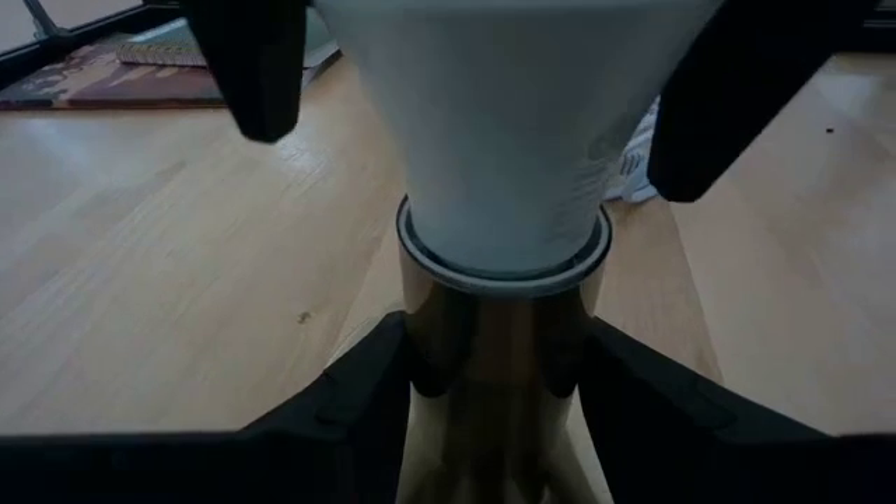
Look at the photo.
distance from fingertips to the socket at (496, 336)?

~0.034 m.

